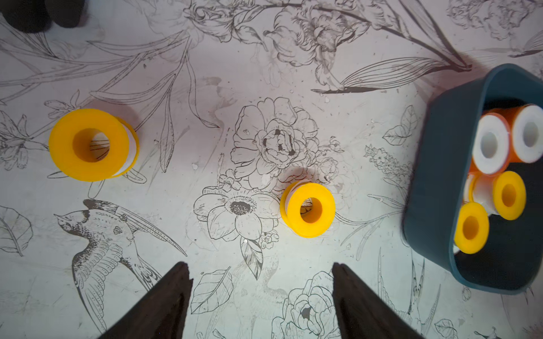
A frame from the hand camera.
Dragging the teal storage box at (449, 131) to the right in the image: away from the centre or toward the centre? -> Away from the centre.
Looking at a transparency of this image from its reverse side, is the yellow-spooled roll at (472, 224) to the left or right? -> Left.
Using clock directions with 12 straight ahead, is the teal storage box at (449, 131) nearer 3 o'clock or 9 o'clock for someone behind the camera facing the same way? -> 3 o'clock.
Would a small move of the gripper to the camera's left take it farther from the yellow-spooled roll? -> Yes.
